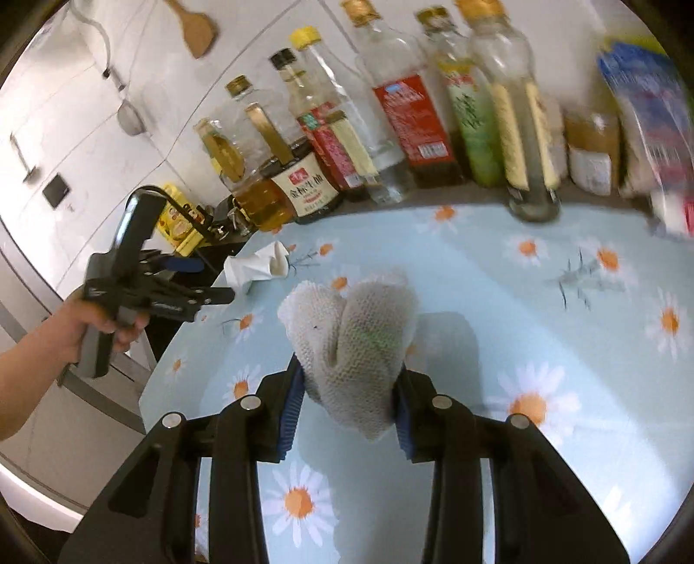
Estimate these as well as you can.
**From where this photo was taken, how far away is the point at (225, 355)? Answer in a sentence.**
Its depth is about 11.5in.

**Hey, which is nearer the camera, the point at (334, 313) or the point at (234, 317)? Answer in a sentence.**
The point at (334, 313) sits closer.

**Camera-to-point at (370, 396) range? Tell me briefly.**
Roughly 3.8in from the viewpoint.

